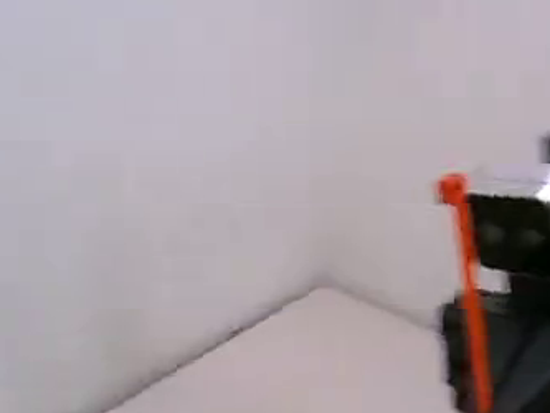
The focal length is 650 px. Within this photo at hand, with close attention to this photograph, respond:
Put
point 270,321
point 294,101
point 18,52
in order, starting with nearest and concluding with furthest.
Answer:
point 18,52
point 294,101
point 270,321

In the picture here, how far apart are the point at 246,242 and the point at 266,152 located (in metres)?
0.12

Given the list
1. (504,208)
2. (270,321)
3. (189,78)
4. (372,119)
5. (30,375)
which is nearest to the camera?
(504,208)

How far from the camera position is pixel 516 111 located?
899 mm

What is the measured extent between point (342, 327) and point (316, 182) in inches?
8.92

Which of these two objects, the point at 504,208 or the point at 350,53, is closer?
the point at 504,208

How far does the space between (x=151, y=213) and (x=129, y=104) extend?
0.12 m

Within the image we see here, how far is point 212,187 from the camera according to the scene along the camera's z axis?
2.559 feet

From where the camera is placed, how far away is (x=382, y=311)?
1.06 meters

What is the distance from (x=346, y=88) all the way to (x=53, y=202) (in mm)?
526

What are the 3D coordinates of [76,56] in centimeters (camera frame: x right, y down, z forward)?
(-15.9, -12.1, 57.1)

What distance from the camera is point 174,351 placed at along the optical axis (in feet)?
2.64

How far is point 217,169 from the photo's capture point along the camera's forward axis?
777mm

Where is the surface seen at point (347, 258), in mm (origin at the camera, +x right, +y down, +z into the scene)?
(125, 89, 1093)

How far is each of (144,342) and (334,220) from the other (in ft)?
1.44

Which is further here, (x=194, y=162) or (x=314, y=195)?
(x=314, y=195)

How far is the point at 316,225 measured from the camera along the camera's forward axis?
3.420ft

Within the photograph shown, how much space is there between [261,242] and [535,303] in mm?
654

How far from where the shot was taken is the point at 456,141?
3.129ft

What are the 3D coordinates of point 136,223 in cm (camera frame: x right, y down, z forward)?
(-13.9, 1.9, 68.9)

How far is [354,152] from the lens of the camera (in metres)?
1.05

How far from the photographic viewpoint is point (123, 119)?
2.081 feet

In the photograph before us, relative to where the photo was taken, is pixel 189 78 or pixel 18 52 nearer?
pixel 18 52
